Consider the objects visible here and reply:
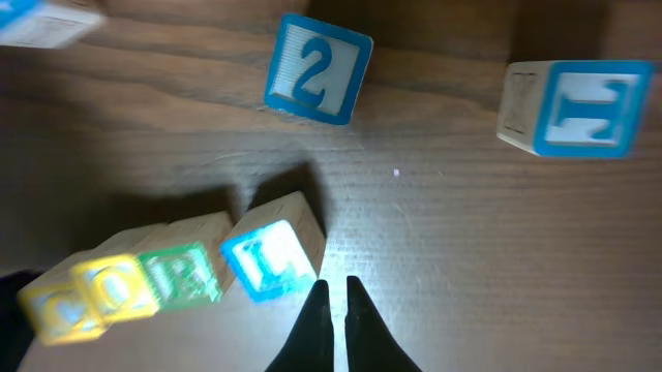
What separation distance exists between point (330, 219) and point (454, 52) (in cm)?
8.7

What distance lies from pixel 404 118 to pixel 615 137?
0.230 feet

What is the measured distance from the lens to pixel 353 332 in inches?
2.59

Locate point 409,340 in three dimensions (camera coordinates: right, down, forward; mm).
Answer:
(43, 82, 175)

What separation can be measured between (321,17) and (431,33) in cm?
4.3

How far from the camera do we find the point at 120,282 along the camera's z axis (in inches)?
5.44

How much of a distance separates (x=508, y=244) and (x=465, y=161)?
46 mm

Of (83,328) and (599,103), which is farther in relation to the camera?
(83,328)

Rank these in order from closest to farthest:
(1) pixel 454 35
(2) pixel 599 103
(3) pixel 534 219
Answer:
(2) pixel 599 103, (1) pixel 454 35, (3) pixel 534 219

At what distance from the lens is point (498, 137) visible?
140 millimetres

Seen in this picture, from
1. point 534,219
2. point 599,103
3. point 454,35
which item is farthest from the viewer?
point 534,219

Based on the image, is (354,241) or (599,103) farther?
(354,241)

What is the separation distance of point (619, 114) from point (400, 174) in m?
0.076

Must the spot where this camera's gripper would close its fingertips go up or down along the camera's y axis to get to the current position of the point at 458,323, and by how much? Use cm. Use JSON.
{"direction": "down", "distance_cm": 3.6}

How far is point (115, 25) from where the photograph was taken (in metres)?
0.136

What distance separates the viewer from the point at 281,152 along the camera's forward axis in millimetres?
148

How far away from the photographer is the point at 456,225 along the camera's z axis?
0.502 ft

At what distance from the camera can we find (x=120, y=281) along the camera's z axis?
5.43 inches

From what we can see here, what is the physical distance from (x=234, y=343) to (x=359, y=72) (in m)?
0.158

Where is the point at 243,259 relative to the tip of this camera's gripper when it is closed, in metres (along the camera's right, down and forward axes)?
(-0.032, -0.006, 0.035)

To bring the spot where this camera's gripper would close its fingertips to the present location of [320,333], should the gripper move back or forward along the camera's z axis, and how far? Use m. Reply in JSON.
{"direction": "back", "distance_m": 0.029}

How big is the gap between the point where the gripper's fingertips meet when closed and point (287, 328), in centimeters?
9.6

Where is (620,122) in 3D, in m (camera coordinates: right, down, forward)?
(0.093, -0.020, 0.106)

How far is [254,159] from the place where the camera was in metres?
0.150

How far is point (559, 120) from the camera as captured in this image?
4.21 inches

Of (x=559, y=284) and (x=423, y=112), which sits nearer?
(x=423, y=112)

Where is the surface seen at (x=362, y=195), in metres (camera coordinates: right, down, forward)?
(0.016, 0.005, 0.152)
